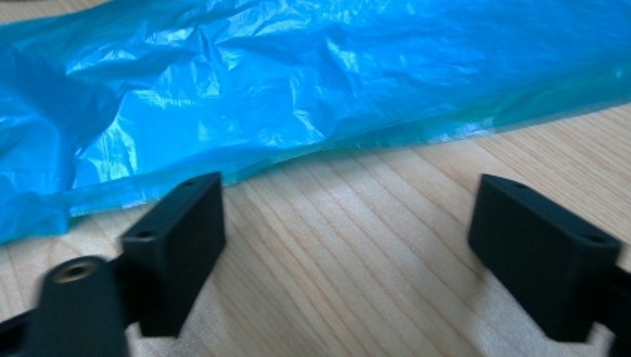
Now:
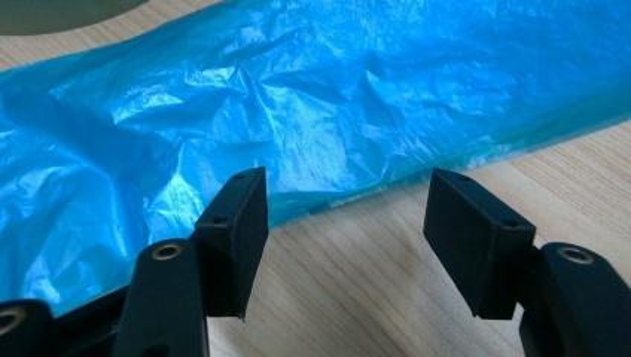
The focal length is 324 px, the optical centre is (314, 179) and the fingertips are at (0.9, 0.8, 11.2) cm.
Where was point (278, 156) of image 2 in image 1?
[224, 113]
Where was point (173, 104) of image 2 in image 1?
[127, 60]
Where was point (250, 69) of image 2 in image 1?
[209, 32]
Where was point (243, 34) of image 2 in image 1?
[208, 1]
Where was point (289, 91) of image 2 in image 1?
[245, 53]
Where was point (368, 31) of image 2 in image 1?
[335, 5]
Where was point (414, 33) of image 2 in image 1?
[383, 9]
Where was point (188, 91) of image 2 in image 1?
[144, 49]
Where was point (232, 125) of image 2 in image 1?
[181, 81]
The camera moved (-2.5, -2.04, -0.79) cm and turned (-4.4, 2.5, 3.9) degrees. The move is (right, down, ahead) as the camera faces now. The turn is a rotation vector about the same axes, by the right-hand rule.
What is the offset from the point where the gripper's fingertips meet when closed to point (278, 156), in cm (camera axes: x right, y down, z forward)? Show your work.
Match in image 1: (224, 113)
Lens distortion: small
With the camera's turn undone = (224, 113) rotated by (4.4, -2.5, -3.9) degrees = (201, 93)
Disparity in x = 201 - 278 = -77 px
Pixels from centre = 201 - 314 = -113 px
Depth = (focal length × move right - pixels from centre × move ahead) / disparity = (324 × (-2.5) - (-113) × (-0.79)) / (-77) = (-810 - 89.27) / (-77) = -899.27 / (-77) = 11.7 cm
Right of the camera = (x - centre x) × depth / focal length = (278 - 314) × 11.7 / 324 = -1.3 cm
Down from the camera = (y - centre y) × depth / focal length = (156 - 179) × 11.7 / 324 = -0.8 cm
Offset = (right, down, depth) - fingertips = (-1.3, -0.8, 11.7) - (0.9, 0.8, 11.2) = (-2.2, -1.6, 0.5) cm
Between the fingers? maybe
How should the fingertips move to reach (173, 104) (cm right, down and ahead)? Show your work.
Match in image 1: (127, 60)
Lens distortion: small
With the camera's turn undone = (127, 60) rotated by (4.4, -2.5, -3.9) degrees = (92, 42)
Disparity in x = 92 - 173 = -81 px
Pixels from centre = 92 - 314 = -222 px
Depth = (focal length × move right - pixels from centre × move ahead) / disparity = (324 × (-2.5) - (-222) × (-0.79)) / (-81) = (-810 - 175.38) / (-81) = -985.38 / (-81) = 12.2 cm
Right of the camera = (x - centre x) × depth / focal length = (173 - 314) × 12.2 / 324 = -5.3 cm
Down from the camera = (y - centre y) × depth / focal length = (104 - 179) × 12.2 / 324 = -2.8 cm
Offset = (right, down, depth) - fingertips = (-5.3, -2.8, 12.2) - (0.9, 0.8, 11.2) = (-6.2, -3.6, 1.0) cm
Between the fingers? no
